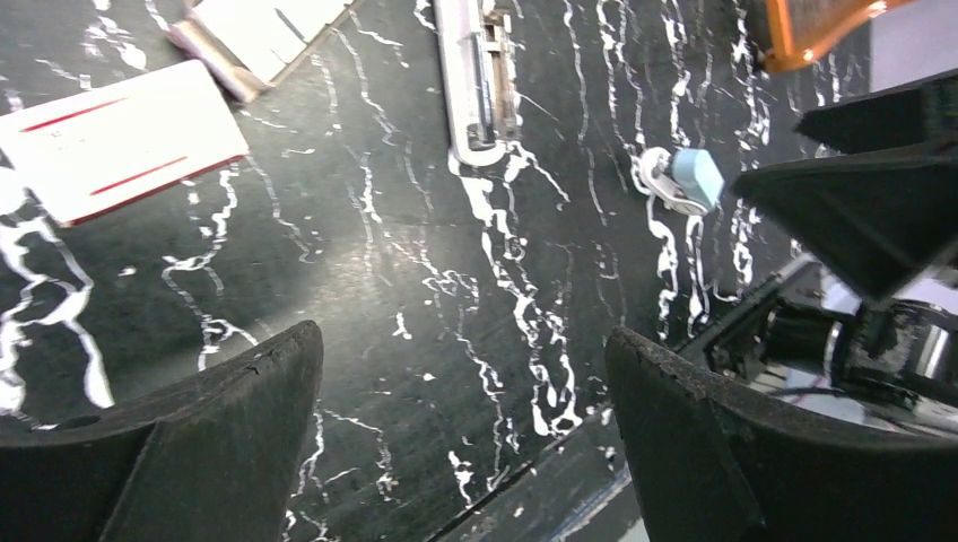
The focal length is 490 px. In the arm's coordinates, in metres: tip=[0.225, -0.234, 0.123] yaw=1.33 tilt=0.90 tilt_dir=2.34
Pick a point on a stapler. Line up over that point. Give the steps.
Stapler: at (473, 27)
Spot straight below the gripper: (340, 283)
Offset right in the picture ≈ 0.060 m
Offset up in the picture ≈ 0.122 m
Picture right, in the arm's axes = (cos(yaw), sin(yaw)) = (cos(1.33), sin(1.33)) = (0.238, 0.971)
Picture up, in the arm's axes = (-sin(yaw), cos(yaw)) = (-0.971, 0.238)
Move = offset right × picture right + offset up × picture up = 0.060 × (0.238, 0.971) + 0.122 × (-0.971, 0.238) = (-0.104, 0.087) m
Target = tip + move = (0.225, -0.234) + (-0.104, 0.087) = (0.121, -0.147) m
Distance to move = √((-0.104)² + 0.087²) = 0.136 m
Lined up already (within 0.02 m)? 0.136 ≥ 0.02, so no
